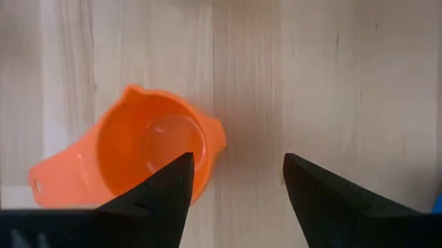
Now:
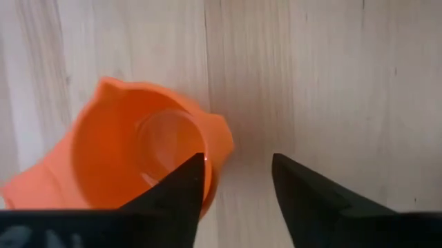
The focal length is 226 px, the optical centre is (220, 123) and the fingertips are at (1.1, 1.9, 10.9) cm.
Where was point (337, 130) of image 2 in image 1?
[316, 138]
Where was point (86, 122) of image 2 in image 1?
[110, 120]
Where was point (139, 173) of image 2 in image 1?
[146, 167]
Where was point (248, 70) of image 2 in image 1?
[245, 85]
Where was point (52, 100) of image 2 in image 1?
[79, 102]
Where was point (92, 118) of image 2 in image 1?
[115, 117]
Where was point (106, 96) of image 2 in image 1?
[129, 99]
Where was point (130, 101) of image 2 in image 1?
[146, 105]
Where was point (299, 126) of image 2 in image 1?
[285, 133]
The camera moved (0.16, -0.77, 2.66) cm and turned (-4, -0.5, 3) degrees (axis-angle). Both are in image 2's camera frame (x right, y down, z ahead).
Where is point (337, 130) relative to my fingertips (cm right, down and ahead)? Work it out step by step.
Match in image 1: (316, 138)
Lens distortion: small
Corrected for the turn = (316, 138) rotated by (4, 0.5, -3) degrees = (318, 117)
Shift in x = 318 - 337 = -19 px
Pixels from centre = 318 - 220 = 98 px
Depth = (focal length × move right - pixels from centre × move ahead) / shift = (226 × 0.16 - 98 × 2.66) / (-19) = (36.16 - 260.68) / (-19) = -224.52 / (-19) = 11.8 cm
Right of the camera = (x - centre x) × depth / focal length = (337 - 220) × 11.8 / 226 = 6.1 cm
Down from the camera = (y - centre y) × depth / focal length = (130 - 123) × 11.8 / 226 = 0.4 cm
From the fingertips = (right, down, depth) - fingertips = (6.1, 0.4, 11.8) - (1.1, 1.9, 10.9) = (5.0, -1.5, 0.9) cm
Between the fingers? no
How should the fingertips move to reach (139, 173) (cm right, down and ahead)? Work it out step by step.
Match in image 1: (146, 167)
Lens distortion: small
Corrected for the turn = (146, 167) rotated by (4, 0.5, -3) degrees = (151, 154)
Shift in y = 154 - 173 = -19 px
Pixels from centre = 154 - 123 = 31 px
Depth = (focal length × move down - pixels from centre × move ahead) / shift = (226 × (-0.77) - 31 × 2.66) / (-19) = (-174.02 - 82.46) / (-19) = -256.48 / (-19) = 13.5 cm
Right of the camera = (x - centre x) × depth / focal length = (139 - 220) × 13.5 / 226 = -4.8 cm
Down from the camera = (y - centre y) × depth / focal length = (173 - 123) × 13.5 / 226 = 3.0 cm
From the fingertips = (right, down, depth) - fingertips = (-4.8, 3.0, 13.5) - (1.1, 1.9, 10.9) = (-5.9, 1.1, 2.6) cm
Between the fingers? no
